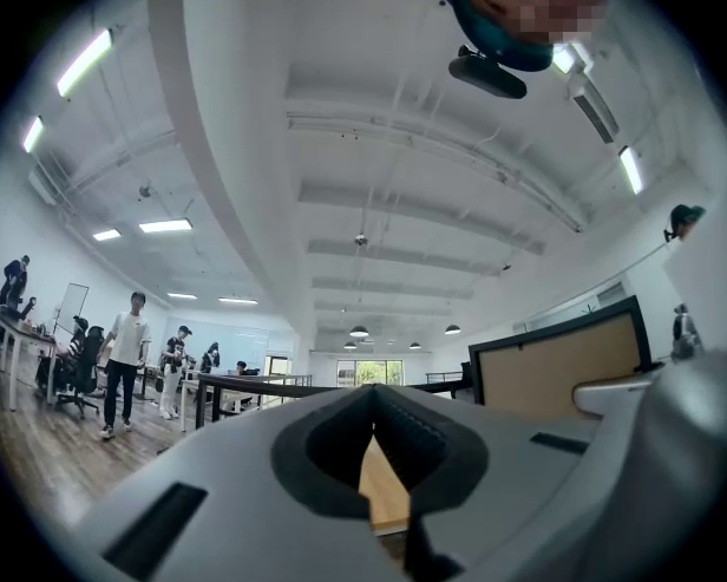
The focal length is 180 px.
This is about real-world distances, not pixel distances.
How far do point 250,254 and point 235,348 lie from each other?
4604 mm

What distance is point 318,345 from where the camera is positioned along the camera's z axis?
20.398ft

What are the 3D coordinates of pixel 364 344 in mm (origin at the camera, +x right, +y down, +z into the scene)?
(18, 1978, 6449)

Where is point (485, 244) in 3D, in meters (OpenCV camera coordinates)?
(2.781, -1.068, 3.535)

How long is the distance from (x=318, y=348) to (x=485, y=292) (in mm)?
6055

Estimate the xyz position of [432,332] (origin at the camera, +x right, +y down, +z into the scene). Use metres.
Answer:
(2.814, 1.684, 6.872)

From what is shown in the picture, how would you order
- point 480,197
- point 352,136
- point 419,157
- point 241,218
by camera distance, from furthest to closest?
point 480,197
point 419,157
point 352,136
point 241,218

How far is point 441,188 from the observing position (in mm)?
2362

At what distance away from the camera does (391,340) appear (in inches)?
256.92

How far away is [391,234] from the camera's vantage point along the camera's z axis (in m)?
3.43

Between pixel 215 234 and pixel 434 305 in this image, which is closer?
pixel 215 234

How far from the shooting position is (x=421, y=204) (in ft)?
8.87

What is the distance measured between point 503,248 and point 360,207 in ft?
11.54

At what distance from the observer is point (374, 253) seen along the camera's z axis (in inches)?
154.25

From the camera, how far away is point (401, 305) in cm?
615.2

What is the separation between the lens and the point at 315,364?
5952mm

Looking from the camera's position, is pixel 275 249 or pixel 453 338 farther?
pixel 453 338

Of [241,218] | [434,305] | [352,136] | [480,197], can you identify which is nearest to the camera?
[241,218]

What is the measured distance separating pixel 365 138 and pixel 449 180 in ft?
4.47

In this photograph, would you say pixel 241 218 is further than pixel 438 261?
No

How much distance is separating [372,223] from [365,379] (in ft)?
17.27

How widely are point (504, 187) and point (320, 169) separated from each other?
2.78 meters

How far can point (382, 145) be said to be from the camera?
1.84 metres
